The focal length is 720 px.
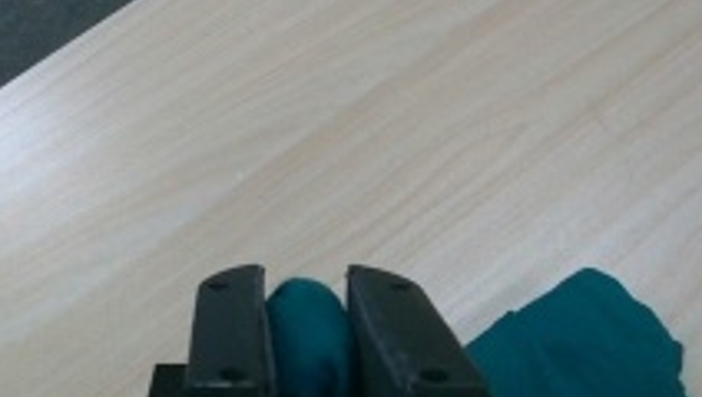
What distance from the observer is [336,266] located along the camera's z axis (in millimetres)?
251

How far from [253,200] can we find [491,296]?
9.2cm

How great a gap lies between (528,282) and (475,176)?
4.5 cm

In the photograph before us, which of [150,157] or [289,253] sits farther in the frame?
[150,157]

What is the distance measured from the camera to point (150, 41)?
12.66 inches

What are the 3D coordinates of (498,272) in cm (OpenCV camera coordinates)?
(4.8, 2.5, 24.6)

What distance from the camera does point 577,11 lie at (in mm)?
310

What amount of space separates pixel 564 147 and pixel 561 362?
0.09m

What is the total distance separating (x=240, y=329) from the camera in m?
0.09

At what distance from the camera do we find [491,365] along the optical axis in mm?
207

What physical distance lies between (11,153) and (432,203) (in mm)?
175

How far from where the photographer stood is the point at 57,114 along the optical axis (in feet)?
0.99

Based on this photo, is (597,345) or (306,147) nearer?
(597,345)

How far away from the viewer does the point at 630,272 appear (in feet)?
0.80

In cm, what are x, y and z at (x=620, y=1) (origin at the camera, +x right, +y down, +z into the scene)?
(10.4, -7.6, 31.1)

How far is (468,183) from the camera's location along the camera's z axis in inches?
10.50

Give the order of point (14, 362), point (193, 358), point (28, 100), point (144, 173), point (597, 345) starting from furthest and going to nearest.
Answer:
point (28, 100) → point (144, 173) → point (14, 362) → point (597, 345) → point (193, 358)
